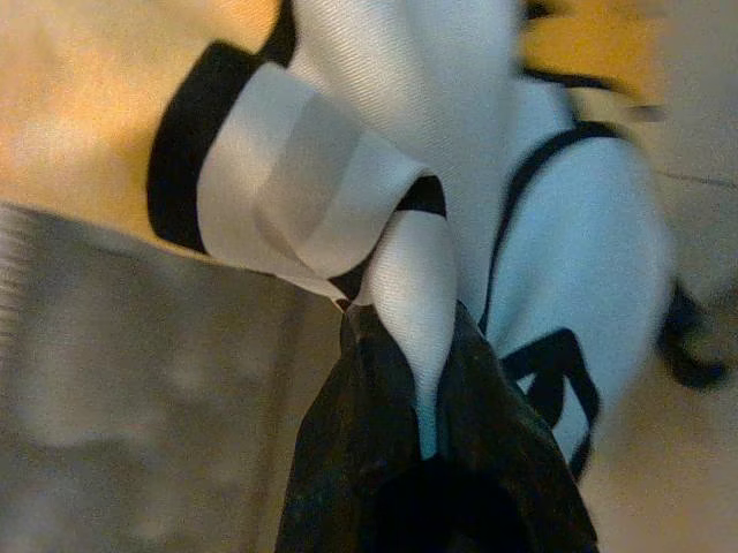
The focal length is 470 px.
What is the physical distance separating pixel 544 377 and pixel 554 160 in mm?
51

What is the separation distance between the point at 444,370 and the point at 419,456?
1.3 cm

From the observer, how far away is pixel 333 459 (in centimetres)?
6.1

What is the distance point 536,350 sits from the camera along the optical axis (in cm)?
10.6

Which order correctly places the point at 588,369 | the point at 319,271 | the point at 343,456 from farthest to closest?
the point at 588,369, the point at 319,271, the point at 343,456

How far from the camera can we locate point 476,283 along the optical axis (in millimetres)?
98

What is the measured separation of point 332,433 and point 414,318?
0.02 m

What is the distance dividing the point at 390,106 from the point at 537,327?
0.06 meters

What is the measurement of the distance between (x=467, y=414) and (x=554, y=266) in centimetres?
6.0

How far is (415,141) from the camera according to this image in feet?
0.29

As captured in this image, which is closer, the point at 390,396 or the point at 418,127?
the point at 390,396

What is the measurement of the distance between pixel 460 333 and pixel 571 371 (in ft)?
0.17

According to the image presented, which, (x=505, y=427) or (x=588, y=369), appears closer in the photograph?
(x=505, y=427)

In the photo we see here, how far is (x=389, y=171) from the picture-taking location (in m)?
0.08

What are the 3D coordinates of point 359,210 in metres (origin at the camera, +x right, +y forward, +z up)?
(-0.002, 0.075, 0.011)

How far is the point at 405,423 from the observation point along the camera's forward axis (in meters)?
0.06

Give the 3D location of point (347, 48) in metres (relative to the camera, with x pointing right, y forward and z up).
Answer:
(-0.005, 0.083, 0.041)

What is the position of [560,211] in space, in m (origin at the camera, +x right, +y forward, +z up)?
(0.045, 0.112, 0.016)

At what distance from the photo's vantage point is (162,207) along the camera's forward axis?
8.1cm

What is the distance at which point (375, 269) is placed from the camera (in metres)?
0.07

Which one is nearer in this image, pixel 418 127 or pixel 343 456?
pixel 343 456

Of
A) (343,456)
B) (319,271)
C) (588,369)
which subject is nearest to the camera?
(343,456)

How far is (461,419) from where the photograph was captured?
6.2cm
